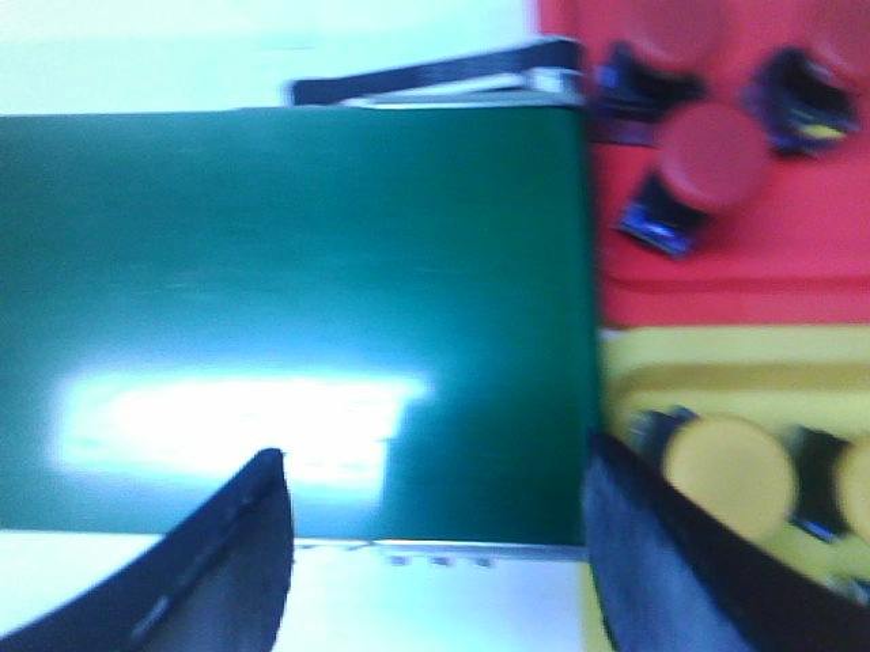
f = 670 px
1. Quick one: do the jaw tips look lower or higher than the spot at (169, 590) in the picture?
Higher
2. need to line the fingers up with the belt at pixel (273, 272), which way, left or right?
Left
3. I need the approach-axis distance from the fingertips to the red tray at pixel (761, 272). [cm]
18.9 cm
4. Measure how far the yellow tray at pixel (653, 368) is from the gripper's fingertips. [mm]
176 mm
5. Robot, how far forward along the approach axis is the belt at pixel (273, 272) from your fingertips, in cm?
12.5 cm
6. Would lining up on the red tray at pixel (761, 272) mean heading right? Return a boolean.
True
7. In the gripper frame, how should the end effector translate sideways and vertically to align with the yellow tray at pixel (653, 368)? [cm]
8.5 cm right / 4.6 cm down
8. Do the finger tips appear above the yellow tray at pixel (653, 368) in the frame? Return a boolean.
False
